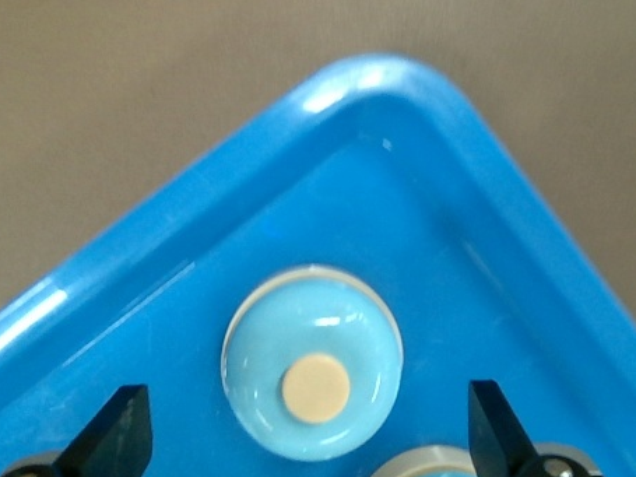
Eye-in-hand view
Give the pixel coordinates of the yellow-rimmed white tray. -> Not in this picture.
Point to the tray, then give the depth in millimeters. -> <371, 83>, 175 millimetres
